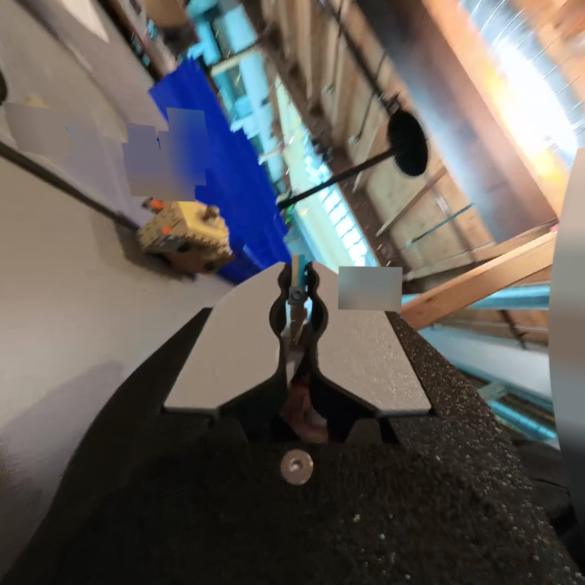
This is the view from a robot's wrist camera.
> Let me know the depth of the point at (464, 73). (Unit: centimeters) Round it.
203 centimeters or so.
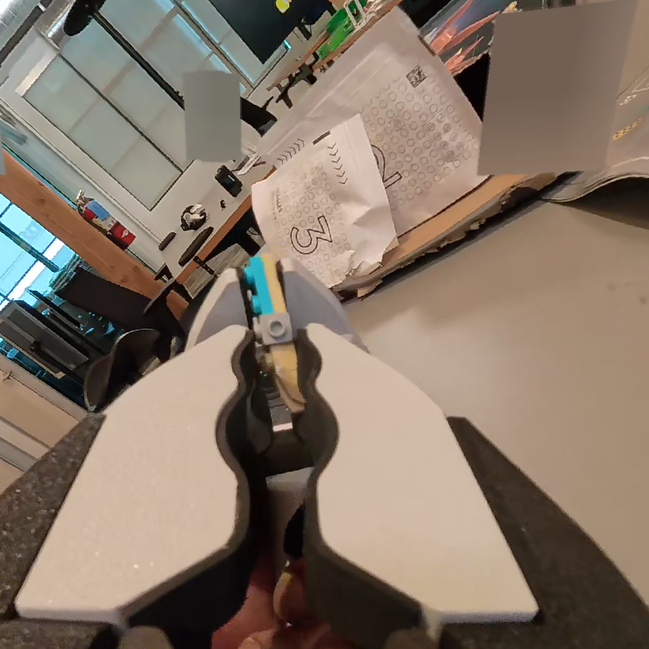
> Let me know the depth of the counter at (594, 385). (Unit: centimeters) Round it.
24 centimeters or so.
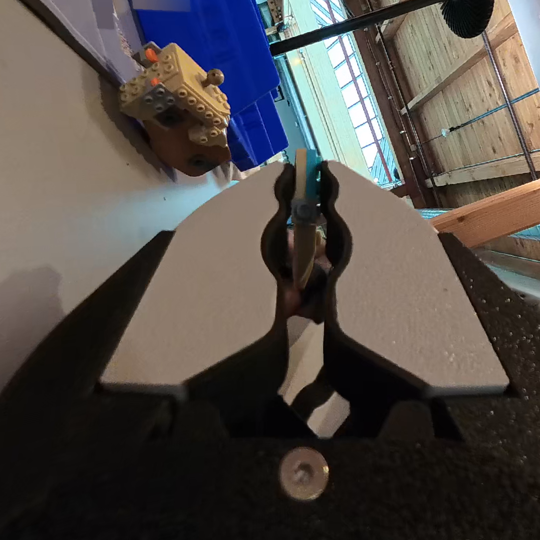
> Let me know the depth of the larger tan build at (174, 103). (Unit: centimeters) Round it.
22 centimeters or so.
